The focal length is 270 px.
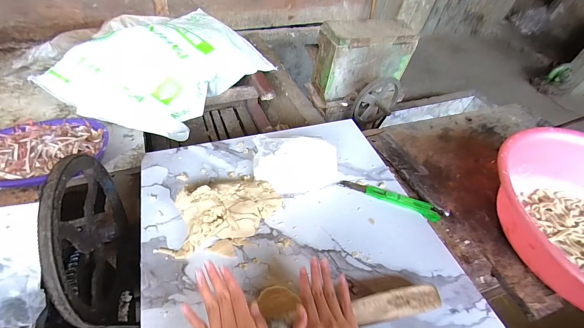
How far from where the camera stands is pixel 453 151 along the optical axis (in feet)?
2.18

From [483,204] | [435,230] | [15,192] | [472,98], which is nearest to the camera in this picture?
[15,192]

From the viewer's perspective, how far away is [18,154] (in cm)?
66.3

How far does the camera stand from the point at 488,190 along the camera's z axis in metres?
0.58

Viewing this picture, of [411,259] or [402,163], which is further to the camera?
[402,163]

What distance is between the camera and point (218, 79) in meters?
1.00

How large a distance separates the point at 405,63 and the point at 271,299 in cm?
98.4

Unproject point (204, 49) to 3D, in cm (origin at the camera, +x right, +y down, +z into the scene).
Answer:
(-29.3, -38.4, 89.5)

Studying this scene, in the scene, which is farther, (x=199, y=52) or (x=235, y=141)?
(x=199, y=52)

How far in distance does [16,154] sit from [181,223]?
55.1cm

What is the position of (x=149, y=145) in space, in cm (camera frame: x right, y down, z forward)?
(-53.5, -7.1, 100.4)

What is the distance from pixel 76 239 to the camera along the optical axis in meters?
0.36

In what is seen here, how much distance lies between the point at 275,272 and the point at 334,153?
24.5cm

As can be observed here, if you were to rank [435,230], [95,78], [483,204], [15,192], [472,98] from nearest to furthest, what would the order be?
[15,192], [435,230], [483,204], [95,78], [472,98]

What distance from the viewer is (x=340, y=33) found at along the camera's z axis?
0.88m

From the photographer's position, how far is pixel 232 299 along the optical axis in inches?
12.94

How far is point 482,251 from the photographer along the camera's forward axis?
1.610ft

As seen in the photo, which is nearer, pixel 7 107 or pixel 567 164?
pixel 567 164

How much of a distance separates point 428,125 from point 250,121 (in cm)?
74.7

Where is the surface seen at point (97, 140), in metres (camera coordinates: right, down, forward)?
(-0.543, -0.065, 0.744)

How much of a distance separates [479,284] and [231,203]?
0.45m

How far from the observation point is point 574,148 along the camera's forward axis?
0.56m

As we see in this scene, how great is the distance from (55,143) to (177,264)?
53.4 centimetres
